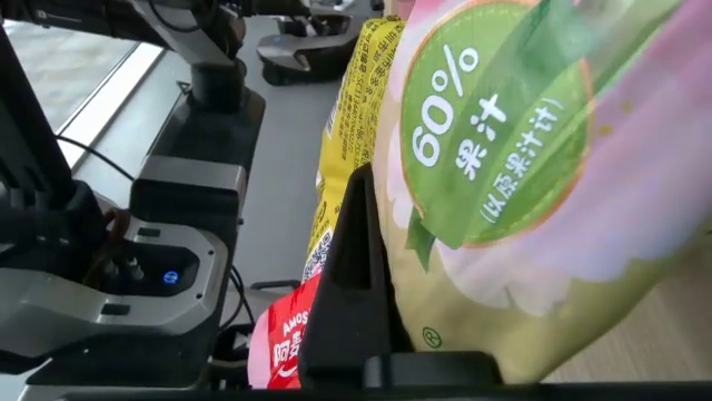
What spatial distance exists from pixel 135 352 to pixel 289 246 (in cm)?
95.4

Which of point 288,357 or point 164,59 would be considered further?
point 164,59

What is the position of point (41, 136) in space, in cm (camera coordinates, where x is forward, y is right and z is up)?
(28.0, -24.5, 4.7)

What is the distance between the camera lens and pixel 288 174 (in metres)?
1.58

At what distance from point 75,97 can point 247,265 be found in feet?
4.54

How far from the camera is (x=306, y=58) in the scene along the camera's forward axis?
1.91 meters

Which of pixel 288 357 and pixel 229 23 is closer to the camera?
pixel 288 357

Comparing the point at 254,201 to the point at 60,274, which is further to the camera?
the point at 254,201

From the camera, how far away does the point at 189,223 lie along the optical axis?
1.588ft

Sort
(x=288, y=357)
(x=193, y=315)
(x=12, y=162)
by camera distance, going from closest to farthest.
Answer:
(x=288, y=357) < (x=12, y=162) < (x=193, y=315)

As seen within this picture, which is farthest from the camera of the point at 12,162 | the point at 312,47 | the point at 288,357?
the point at 312,47

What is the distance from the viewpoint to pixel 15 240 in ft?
1.10

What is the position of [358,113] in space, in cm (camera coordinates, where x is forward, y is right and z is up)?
(12.7, 0.1, 2.9)

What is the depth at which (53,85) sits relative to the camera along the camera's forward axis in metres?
1.89

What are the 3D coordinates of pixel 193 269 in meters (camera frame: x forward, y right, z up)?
(0.433, -0.195, -0.086)

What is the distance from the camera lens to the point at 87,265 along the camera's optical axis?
1.210 feet

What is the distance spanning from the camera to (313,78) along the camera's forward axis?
6.521 feet

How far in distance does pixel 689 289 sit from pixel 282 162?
56.55 inches

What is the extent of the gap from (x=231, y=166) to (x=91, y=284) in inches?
9.12

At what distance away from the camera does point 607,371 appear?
36.4 centimetres

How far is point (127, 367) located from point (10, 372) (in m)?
0.10

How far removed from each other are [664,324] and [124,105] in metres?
2.17

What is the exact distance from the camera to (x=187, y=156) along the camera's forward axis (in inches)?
21.04
